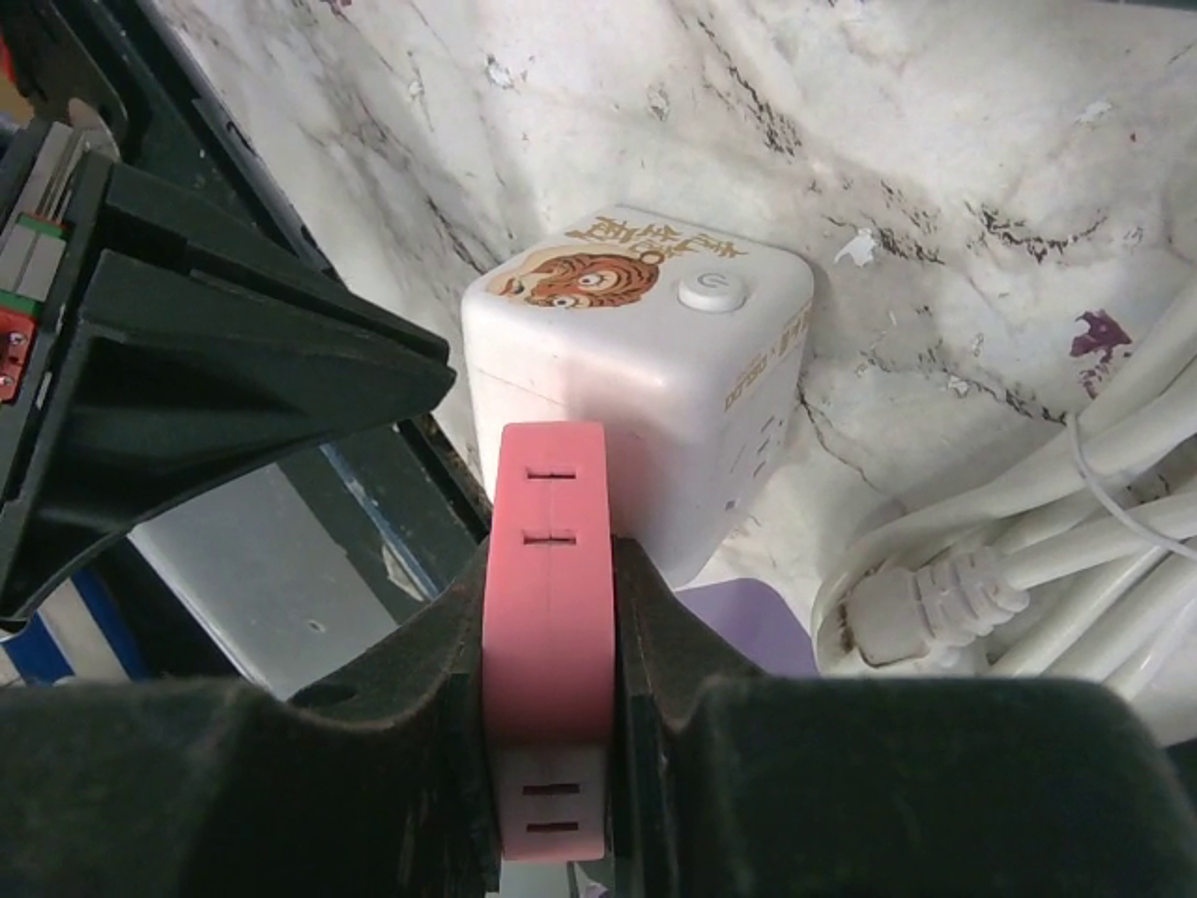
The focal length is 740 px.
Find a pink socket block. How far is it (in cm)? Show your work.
Location: (547, 496)
Endpoints: (548, 423), (548, 861)
Size in pixels = 861 - 423 = 438 px
True size ≈ 6.5 cm
Distance from the camera = focal length × true size / size in pixels = 740 × 6.5 / 438 = 11.0 cm
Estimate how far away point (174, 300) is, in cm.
14.1
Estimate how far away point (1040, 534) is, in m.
0.136
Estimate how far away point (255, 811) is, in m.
0.035
